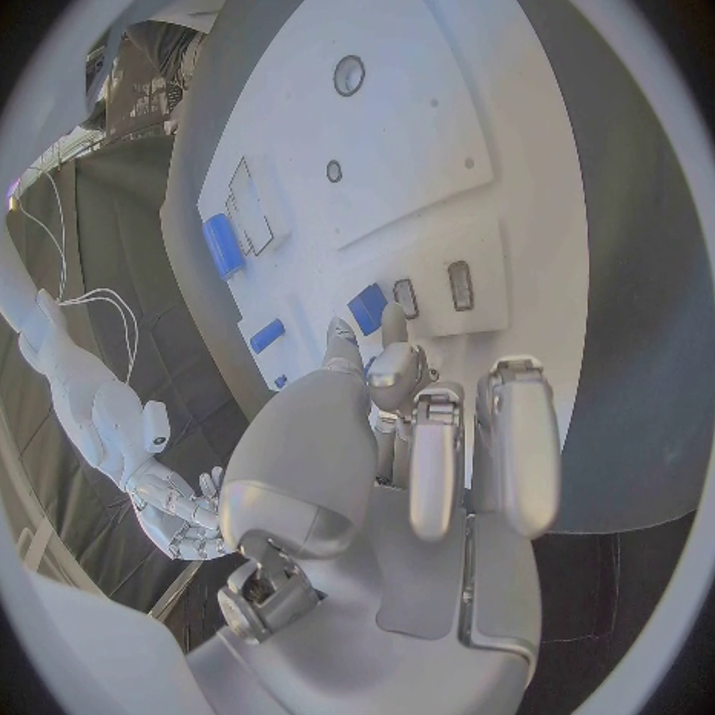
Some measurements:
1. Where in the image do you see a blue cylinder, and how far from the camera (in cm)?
column 224, row 246, 20 centimetres
